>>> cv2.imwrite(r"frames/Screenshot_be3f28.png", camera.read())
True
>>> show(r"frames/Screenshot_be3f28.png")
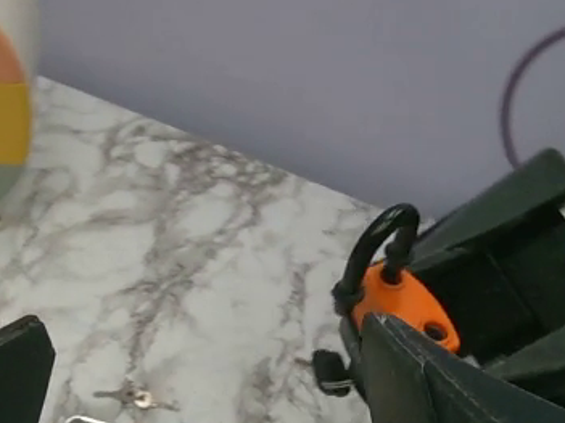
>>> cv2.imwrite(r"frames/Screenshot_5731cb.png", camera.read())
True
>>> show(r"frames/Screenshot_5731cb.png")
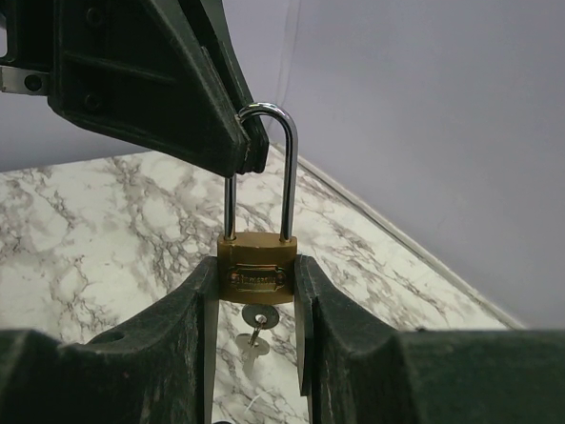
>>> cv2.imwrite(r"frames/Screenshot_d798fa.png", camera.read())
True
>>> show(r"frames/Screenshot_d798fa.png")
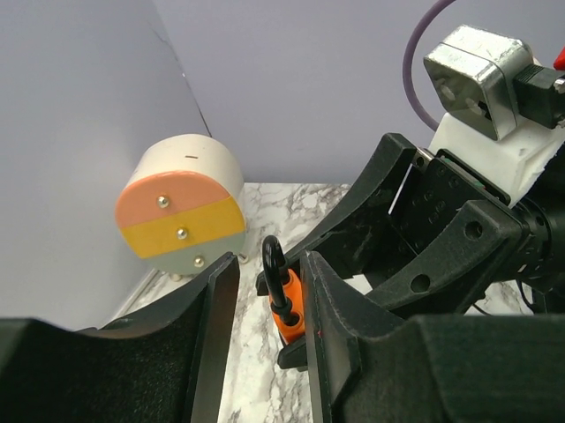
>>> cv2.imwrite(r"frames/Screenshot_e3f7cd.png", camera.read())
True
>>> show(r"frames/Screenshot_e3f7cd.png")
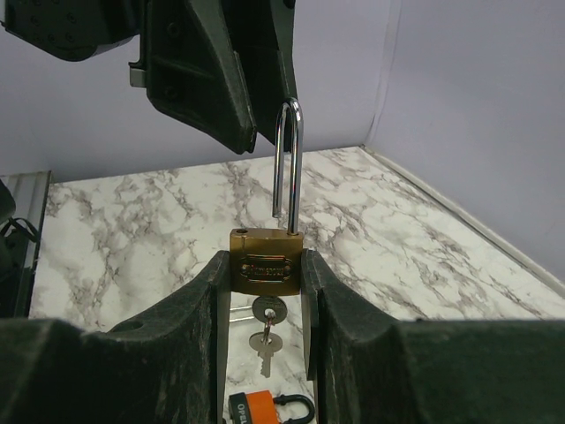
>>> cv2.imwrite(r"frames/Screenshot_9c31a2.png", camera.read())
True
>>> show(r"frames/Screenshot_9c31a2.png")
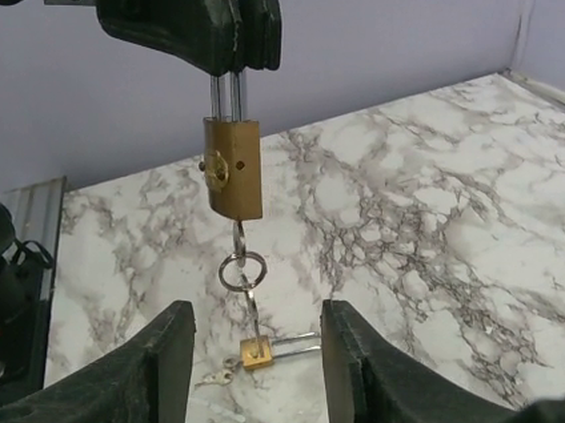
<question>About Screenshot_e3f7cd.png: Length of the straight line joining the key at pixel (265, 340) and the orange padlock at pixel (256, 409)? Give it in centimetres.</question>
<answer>21.4</answer>
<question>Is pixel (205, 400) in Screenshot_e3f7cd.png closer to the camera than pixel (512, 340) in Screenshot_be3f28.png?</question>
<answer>Yes.</answer>
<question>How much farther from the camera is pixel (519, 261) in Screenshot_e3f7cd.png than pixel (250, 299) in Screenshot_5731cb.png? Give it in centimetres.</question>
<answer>45.9</answer>
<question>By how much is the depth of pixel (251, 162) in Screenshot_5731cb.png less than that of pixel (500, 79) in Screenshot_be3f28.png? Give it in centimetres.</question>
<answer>61.2</answer>
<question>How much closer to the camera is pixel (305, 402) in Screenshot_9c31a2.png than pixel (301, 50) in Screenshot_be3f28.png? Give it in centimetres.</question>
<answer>35.9</answer>
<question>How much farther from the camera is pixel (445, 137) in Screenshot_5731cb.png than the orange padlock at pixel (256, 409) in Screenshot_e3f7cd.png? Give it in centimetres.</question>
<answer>29.5</answer>
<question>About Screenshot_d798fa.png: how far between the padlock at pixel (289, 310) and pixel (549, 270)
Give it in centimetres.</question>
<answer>16.0</answer>
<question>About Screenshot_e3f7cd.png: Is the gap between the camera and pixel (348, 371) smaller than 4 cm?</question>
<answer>No.</answer>
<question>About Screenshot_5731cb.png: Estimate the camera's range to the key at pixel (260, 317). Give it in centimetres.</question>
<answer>15.2</answer>
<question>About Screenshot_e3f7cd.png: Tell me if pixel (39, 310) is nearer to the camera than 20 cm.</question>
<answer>No.</answer>
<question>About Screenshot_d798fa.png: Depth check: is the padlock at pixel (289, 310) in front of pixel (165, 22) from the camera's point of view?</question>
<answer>Yes.</answer>
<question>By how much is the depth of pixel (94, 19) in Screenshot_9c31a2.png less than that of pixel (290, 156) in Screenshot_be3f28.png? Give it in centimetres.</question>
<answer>16.7</answer>
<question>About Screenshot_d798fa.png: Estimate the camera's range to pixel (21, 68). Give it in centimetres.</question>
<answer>54.6</answer>
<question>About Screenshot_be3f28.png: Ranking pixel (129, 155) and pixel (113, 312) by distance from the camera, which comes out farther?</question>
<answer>pixel (129, 155)</answer>
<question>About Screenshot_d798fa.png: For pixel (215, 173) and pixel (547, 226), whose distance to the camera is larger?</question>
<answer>pixel (215, 173)</answer>
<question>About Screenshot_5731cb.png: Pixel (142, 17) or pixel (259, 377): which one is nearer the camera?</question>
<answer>pixel (142, 17)</answer>
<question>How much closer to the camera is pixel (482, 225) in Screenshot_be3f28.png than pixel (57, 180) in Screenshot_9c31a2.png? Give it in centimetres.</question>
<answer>52.2</answer>
